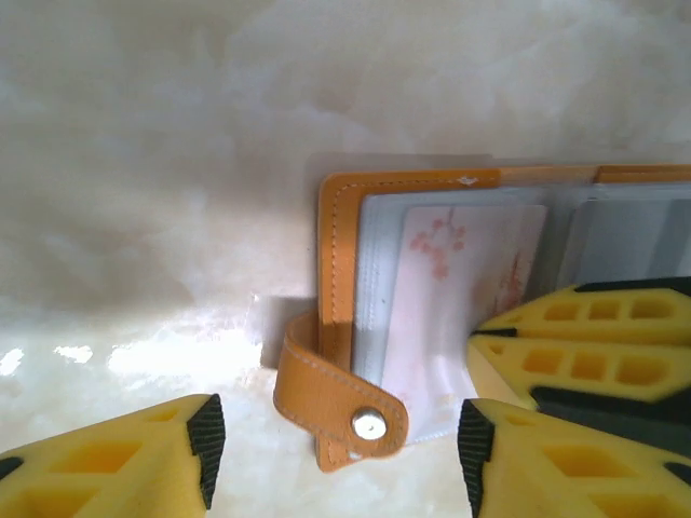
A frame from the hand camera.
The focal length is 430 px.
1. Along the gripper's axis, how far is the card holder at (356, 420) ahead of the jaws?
0.7 inches.
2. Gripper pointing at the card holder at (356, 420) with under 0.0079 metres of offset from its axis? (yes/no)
No.
